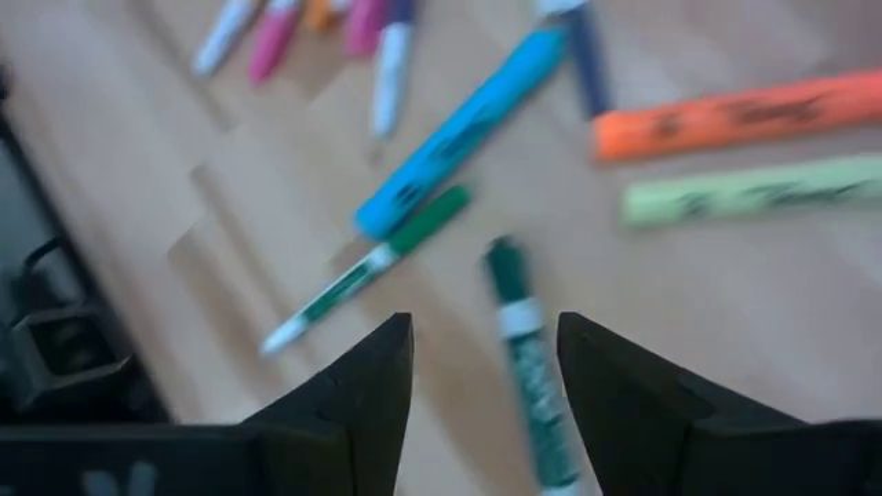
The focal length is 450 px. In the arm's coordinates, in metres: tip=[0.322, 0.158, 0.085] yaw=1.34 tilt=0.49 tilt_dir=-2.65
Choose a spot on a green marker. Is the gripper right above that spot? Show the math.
Green marker: pixel (534, 371)
Where the gripper would land: (534, 295)
Offset right in the image ≈ 0.000 m
Offset up in the image ≈ -0.031 m
Image right, in the arm's axes = (cos(yaw), sin(yaw)) = (cos(1.34), sin(1.34)) = (0.229, 0.973)
Image up, in the arm's axes = (-sin(yaw), cos(yaw)) = (-0.973, 0.229)
Move = offset right × image right + offset up × image up = 0.000 × (0.229, 0.973) + (-0.031) × (-0.973, 0.229) = (0.030, -0.007) m
New position = tip + move = (0.322, 0.158) + (0.030, -0.007) = (0.352, 0.151) m
Distance to move = √(0.030² + (-0.007)²) = 0.031 m
Lined up (within 0.02 m)? 0.031 ≥ 0.02, so no
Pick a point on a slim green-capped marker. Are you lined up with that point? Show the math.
Slim green-capped marker: pixel (370, 269)
Where the gripper would land: (534, 295)
Offset right in the image ≈ -0.079 m
Offset up in the image ≈ 0.010 m
Image right, in the arm's axes = (cos(yaw), sin(yaw)) = (cos(1.34), sin(1.34)) = (0.229, 0.973)
Image up, in the arm's axes = (-sin(yaw), cos(yaw)) = (-0.973, 0.229)
Move = offset right × image right + offset up × image up = -0.079 × (0.229, 0.973) + 0.010 × (-0.973, 0.229) = (-0.028, -0.075) m
New position = tip + move = (0.322, 0.158) + (-0.028, -0.075) = (0.294, 0.083) m
Distance to move = √((-0.028)² + (-0.075)²) = 0.080 m
Lined up (within 0.02 m)? 0.080 ≥ 0.02, so no
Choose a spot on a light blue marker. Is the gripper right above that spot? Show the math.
Light blue marker: pixel (458, 131)
Where the gripper would land: (534, 295)
Offset right in the image ≈ -0.033 m
Offset up in the image ≈ 0.071 m
Image right, in the arm's axes = (cos(yaw), sin(yaw)) = (cos(1.34), sin(1.34)) = (0.229, 0.973)
Image up, in the arm's axes = (-sin(yaw), cos(yaw)) = (-0.973, 0.229)
Move = offset right × image right + offset up × image up = -0.033 × (0.229, 0.973) + 0.071 × (-0.973, 0.229) = (-0.077, -0.016) m
New position = tip + move = (0.322, 0.158) + (-0.077, -0.016) = (0.245, 0.142) m
Distance to move = √((-0.077)² + (-0.016)²) = 0.079 m
Lined up (within 0.02 m)? 0.079 ≥ 0.02, so no
